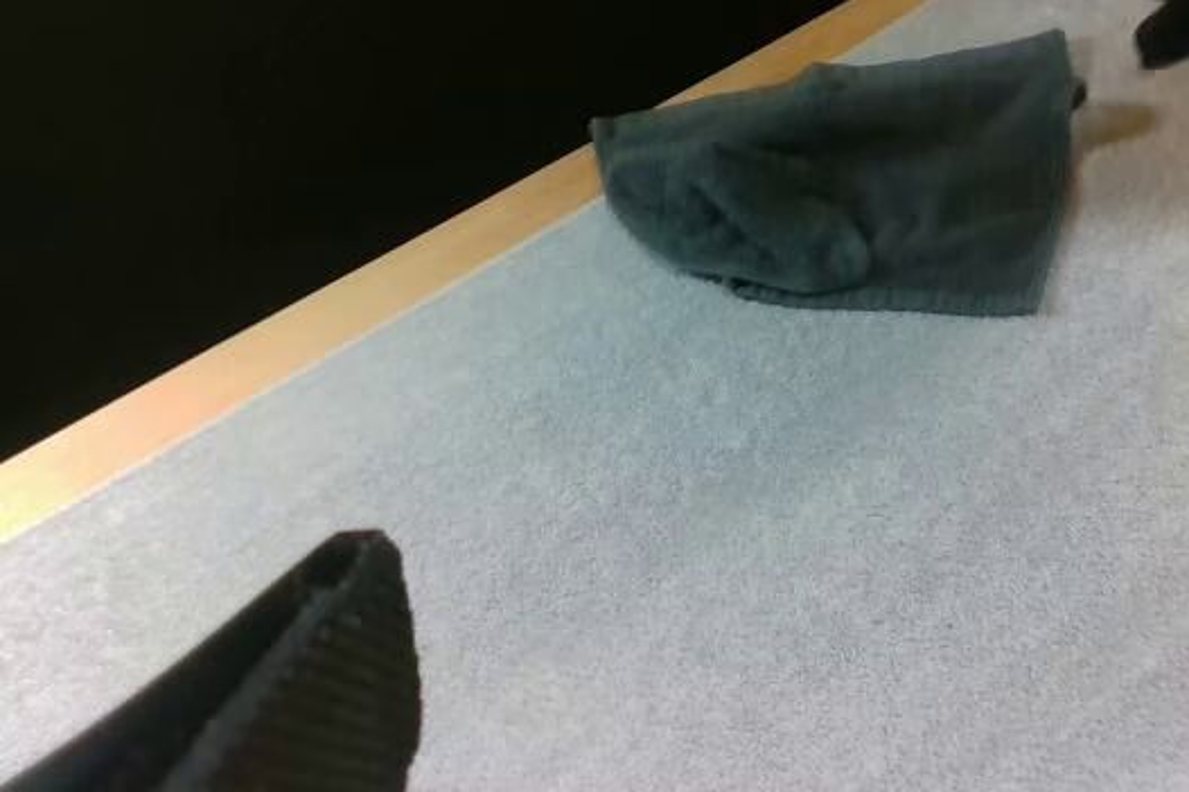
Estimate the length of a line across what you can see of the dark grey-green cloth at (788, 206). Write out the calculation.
Real size ≈ 22.3 cm
Opposite edges: (628, 229), (1066, 168)
Apparent size = √((1066 − 628)² + (229 − 168)²) = 442 px
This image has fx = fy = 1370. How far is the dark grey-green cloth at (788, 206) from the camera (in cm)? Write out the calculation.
Depth = focal length × real size / apparent size = 1370 × 22.3 / 442 = 69.1 cm
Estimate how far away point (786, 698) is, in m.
0.483
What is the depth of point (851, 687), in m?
0.482
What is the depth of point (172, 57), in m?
0.956
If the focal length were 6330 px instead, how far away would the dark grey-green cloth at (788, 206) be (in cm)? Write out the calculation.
Depth = focal length × real size / apparent size = 6330 × 22.3 / 442 = 319.4 cm
